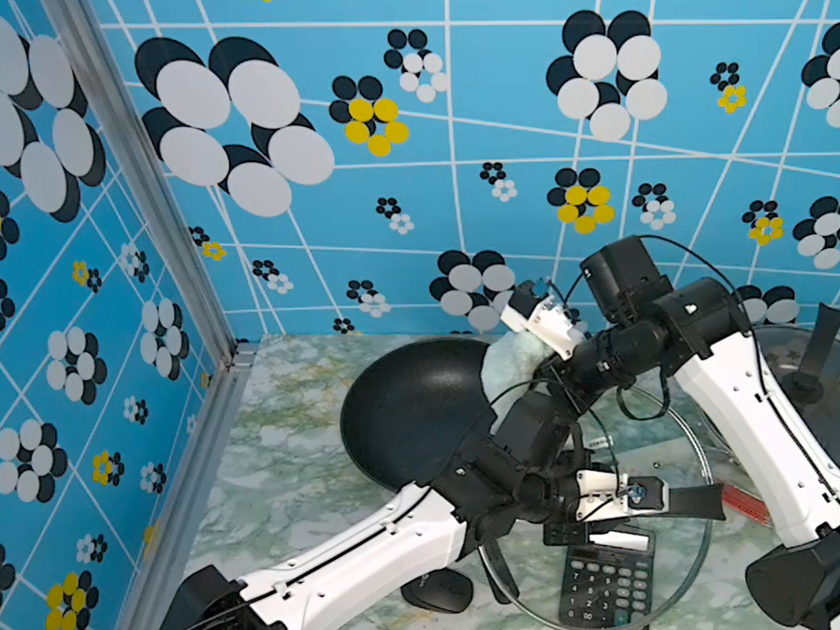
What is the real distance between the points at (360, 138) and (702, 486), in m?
0.66
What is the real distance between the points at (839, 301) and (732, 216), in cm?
27.7
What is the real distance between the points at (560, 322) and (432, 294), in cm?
51.3
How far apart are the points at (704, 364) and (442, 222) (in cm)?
62.8
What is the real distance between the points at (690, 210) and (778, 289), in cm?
22.8
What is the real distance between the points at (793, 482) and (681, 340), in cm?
14.7
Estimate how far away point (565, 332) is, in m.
0.73
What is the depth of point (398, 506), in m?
0.56
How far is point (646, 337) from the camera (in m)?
0.60
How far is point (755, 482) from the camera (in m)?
0.59
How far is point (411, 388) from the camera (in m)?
1.14
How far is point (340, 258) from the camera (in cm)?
113.0
